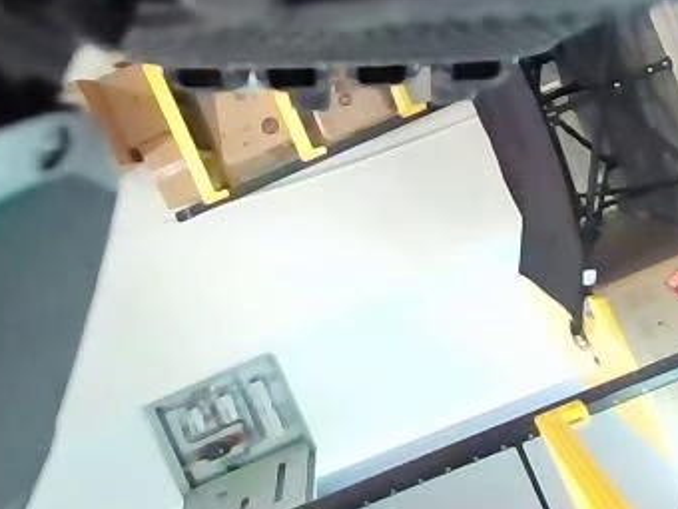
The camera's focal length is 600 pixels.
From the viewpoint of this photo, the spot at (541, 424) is 105.9 centimeters away.
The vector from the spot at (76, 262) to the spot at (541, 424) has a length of 108.6 centimeters.
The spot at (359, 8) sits 5.9 centimeters from the camera.
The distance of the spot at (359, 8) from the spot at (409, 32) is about 0.7 centimeters.
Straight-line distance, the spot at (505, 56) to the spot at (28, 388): 6.9 centimeters.
